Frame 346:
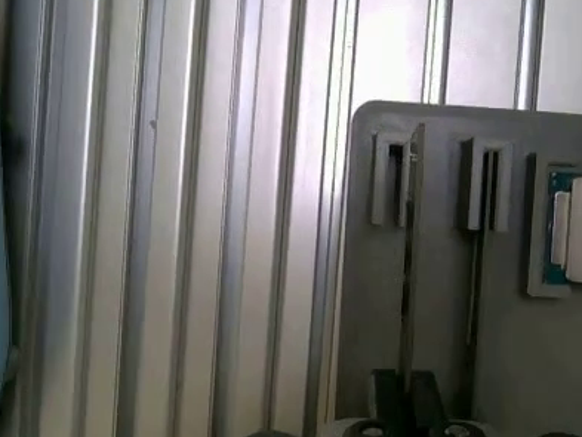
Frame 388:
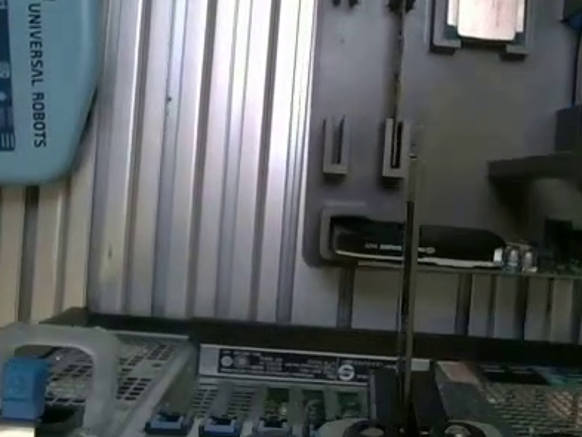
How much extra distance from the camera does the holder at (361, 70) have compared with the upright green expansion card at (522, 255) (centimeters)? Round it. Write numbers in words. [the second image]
Six centimetres.
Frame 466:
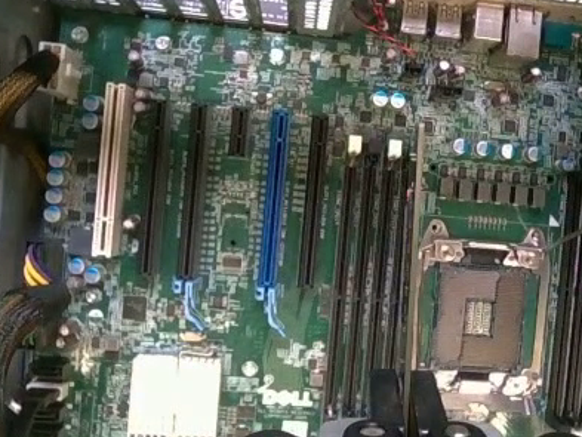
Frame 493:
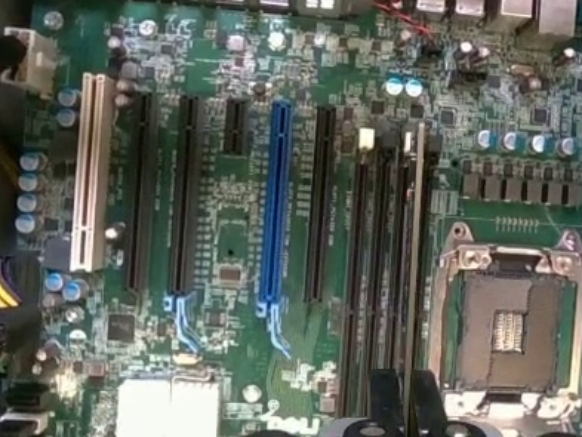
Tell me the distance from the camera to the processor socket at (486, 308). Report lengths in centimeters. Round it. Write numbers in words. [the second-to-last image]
Thirty-one centimetres.
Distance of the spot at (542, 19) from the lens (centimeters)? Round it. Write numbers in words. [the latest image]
Twenty-four centimetres.
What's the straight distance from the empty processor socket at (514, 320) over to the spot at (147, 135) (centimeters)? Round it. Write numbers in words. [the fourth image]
Nineteen centimetres.
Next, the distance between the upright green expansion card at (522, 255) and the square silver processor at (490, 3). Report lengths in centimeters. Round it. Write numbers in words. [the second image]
Sixteen centimetres.
